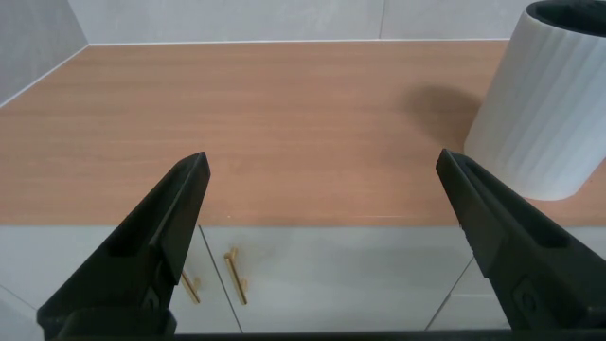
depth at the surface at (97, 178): 42 centimeters.
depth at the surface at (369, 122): 50 centimeters.
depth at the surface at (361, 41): 78 centimeters.
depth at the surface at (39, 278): 47 centimeters.
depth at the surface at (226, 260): 41 centimeters.
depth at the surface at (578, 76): 27 centimeters.
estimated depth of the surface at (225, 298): 53 centimeters.
